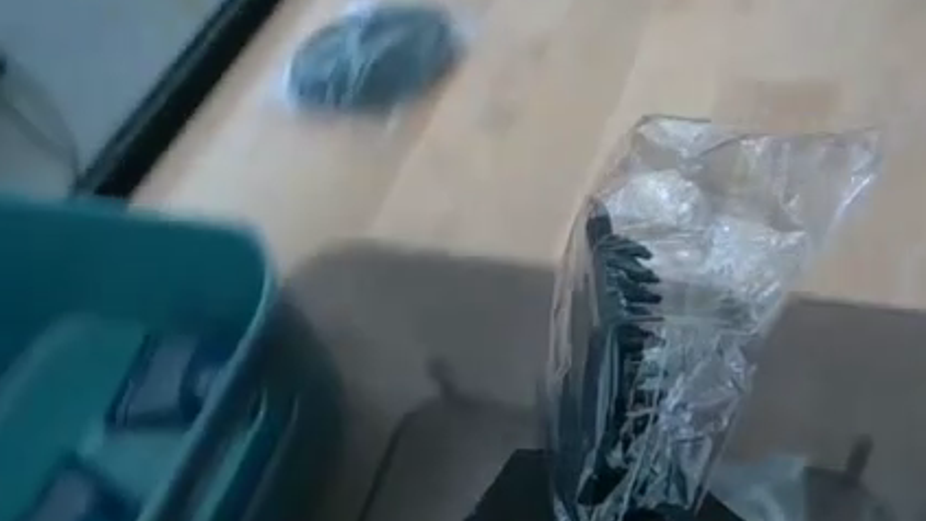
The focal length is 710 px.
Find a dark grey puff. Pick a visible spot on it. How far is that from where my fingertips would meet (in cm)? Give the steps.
Where the fingertips would meet: at (590, 465), depth ≈ 11.0 cm
Dark grey puff: at (371, 62), depth ≈ 35.7 cm
Forward = object depth - fingertip depth = 35.7 - 11.0 = 24.7 cm
Right of the fingertips ≈ -8.8 cm
Down from the fingertips ≈ -16.0 cm
Distance = sqrt(forward^2 + right^2 + down^2) = sqrt(24.7^2 + (-8.8)^2 + (-16.0)^2) = 30.7 cm
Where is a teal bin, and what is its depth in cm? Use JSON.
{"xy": [77, 399], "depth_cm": 31.9}
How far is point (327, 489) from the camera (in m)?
0.248
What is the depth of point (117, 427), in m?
0.306
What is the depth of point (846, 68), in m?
0.310
